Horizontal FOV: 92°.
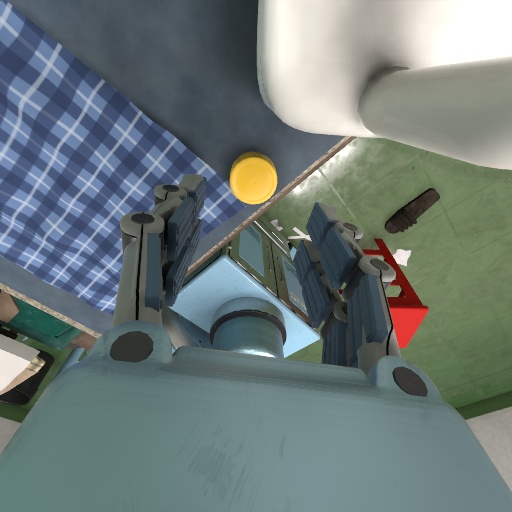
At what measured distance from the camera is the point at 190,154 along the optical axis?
0.240m

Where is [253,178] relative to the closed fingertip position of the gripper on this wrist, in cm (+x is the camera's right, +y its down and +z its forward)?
(-0.1, -6.3, 8.8)

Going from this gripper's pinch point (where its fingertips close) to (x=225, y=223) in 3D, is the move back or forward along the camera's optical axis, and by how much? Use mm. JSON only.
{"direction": "forward", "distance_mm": 138}

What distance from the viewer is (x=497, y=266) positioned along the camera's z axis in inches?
52.75

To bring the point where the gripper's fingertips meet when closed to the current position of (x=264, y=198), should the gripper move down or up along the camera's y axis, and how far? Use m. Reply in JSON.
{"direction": "up", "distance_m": 0.046}

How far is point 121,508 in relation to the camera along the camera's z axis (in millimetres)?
30

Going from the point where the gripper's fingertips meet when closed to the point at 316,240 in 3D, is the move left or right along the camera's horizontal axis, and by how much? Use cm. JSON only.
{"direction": "right", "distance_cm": 3.6}

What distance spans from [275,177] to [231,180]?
42 mm

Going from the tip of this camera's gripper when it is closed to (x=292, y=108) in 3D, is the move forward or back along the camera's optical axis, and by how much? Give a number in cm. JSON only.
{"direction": "back", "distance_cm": 3.3}

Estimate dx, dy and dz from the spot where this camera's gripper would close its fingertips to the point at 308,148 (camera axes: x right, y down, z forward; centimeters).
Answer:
(5.3, -9.4, 9.4)

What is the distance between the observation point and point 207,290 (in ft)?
1.996

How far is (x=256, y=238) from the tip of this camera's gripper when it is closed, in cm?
64.8

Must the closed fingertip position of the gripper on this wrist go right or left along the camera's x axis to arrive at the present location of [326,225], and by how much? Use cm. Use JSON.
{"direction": "right", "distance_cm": 3.9}

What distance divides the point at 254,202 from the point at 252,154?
0.045 m

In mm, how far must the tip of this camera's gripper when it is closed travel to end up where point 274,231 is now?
913

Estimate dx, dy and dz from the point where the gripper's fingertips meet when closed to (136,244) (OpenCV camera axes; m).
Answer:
(-0.039, 0.008, -0.066)

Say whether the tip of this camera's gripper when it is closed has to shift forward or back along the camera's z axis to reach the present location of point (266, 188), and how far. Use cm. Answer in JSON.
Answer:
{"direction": "forward", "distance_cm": 9.3}

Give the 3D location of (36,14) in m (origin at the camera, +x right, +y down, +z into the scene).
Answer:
(-0.167, -0.184, 0.187)

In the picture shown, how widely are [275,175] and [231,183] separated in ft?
0.141

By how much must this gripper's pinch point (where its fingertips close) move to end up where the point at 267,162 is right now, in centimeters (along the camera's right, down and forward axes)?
(1.2, -7.5, 8.0)
